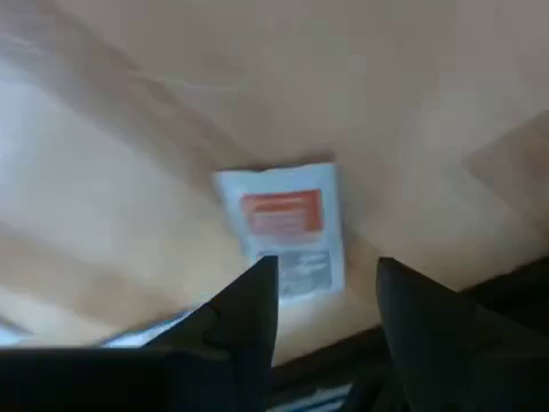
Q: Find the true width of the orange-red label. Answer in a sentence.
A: My estimate is 1.8 cm.
